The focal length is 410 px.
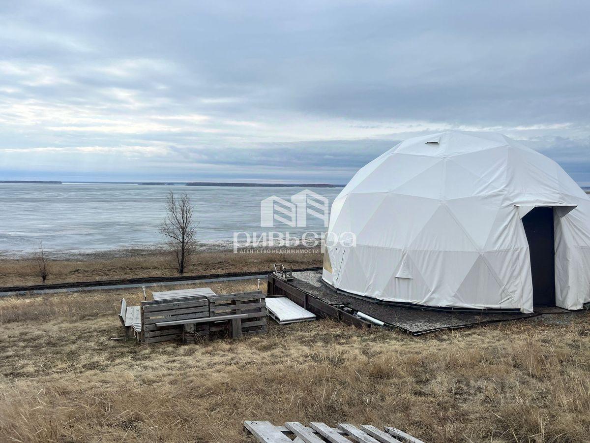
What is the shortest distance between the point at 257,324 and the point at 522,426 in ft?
25.4

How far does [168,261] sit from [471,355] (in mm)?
28024

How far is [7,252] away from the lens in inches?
1484

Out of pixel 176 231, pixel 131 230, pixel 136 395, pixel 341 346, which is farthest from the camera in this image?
pixel 131 230

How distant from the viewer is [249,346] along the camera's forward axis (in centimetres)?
982

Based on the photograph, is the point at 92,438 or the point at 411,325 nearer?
the point at 92,438

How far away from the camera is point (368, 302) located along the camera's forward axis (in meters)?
13.0

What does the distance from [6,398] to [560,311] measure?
1315 cm

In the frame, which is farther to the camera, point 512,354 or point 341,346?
point 341,346

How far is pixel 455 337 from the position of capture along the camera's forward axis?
965 centimetres

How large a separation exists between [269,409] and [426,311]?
7.79m

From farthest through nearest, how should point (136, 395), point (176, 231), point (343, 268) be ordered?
point (176, 231)
point (343, 268)
point (136, 395)

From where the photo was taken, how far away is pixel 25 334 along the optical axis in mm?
11461

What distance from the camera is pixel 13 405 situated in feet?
17.8

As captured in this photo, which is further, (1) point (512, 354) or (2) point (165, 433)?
(1) point (512, 354)

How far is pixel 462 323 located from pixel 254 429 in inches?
323

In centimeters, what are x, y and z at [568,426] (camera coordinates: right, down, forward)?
(294, 220, 442)

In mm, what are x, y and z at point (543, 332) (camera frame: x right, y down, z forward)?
(5927, 2649, 9836)

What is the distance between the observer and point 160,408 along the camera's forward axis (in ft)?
17.7

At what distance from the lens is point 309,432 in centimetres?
411

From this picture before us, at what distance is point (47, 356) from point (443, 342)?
904 cm

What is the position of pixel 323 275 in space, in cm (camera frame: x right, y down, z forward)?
(113, 211, 1611)

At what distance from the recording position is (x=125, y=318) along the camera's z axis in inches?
465
